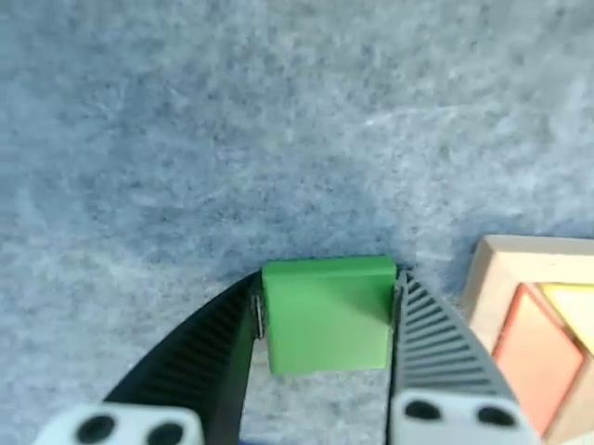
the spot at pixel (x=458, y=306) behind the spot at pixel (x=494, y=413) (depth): 1.8 inches
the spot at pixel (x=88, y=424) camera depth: 2.8 inches
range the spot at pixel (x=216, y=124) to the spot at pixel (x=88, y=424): 2.5 inches
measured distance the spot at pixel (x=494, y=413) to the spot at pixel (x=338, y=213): 2.1 inches
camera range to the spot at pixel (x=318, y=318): 4.5 inches
